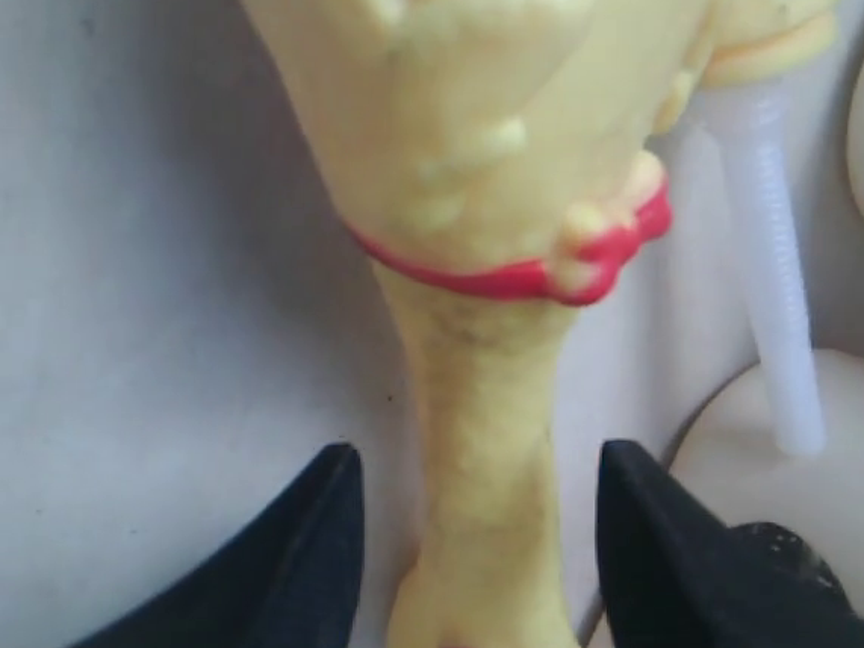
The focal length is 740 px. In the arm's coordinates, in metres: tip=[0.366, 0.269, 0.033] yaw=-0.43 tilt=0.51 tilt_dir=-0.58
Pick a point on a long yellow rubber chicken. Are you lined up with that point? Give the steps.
Long yellow rubber chicken: at (478, 105)
Spot straight below the gripper: (440, 448)
Gap right in the image: about -0.009 m, ignoring height (the point only appears right of the landing spot because of the viewpoint)
Gap up in the image: about 0.064 m
Image right, in the arm's axes = (cos(yaw), sin(yaw)) = (cos(-0.43), sin(-0.43)) = (0.909, -0.417)
Image up, in the arm's axes = (-sin(yaw), cos(yaw)) = (0.417, 0.909)
Move = gap right * image right + gap up * image up = -0.009 * (0.909, -0.417) + 0.064 * (0.417, 0.909) = (0.019, 0.062) m
Target = tip + move = (0.366, 0.269) + (0.019, 0.062) = (0.385, 0.331) m
Length of the move = sqrt(0.019^2 + 0.062^2) = 0.065 m
Lined up (within 0.02 m)? 0.065 >= 0.02, so no
